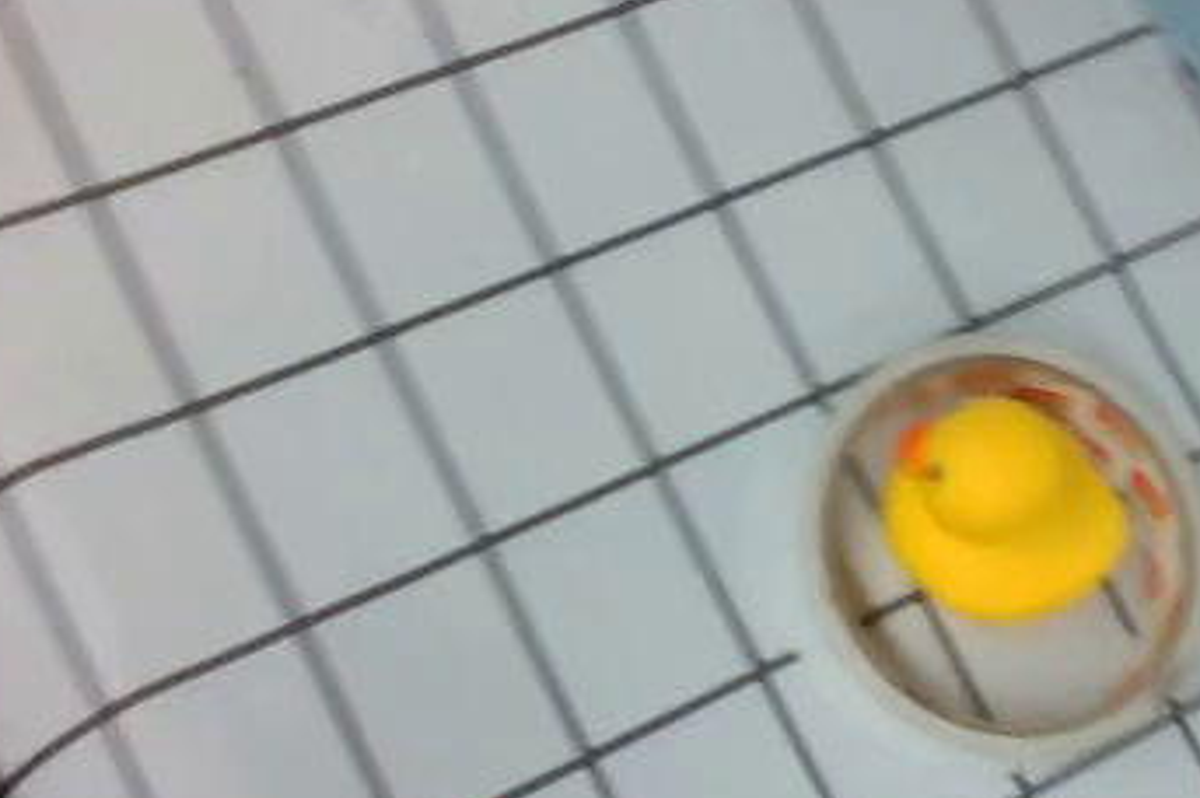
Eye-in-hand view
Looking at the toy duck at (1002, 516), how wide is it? Around 4.4 cm, I'd say.
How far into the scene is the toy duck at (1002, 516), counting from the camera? 42.1 cm from the camera.
